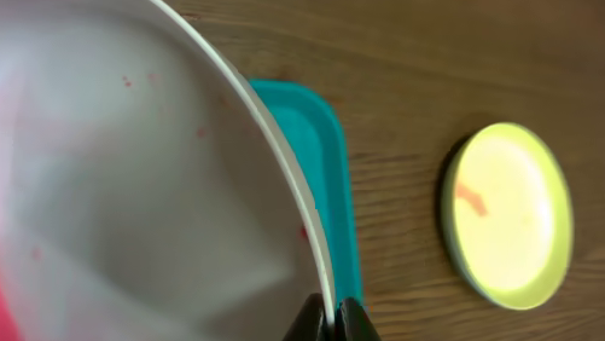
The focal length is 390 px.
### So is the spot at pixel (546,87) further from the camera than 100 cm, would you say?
Nope

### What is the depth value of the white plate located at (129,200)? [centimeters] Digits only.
13.6

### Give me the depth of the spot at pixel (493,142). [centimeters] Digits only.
39.4

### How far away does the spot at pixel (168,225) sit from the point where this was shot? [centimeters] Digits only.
13.3

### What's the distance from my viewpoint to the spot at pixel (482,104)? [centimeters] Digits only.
40.8

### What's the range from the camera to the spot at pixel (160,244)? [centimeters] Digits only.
13.5

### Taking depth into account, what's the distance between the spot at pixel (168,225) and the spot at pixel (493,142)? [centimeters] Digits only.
36.0

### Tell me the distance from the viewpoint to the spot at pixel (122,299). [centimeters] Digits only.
14.5

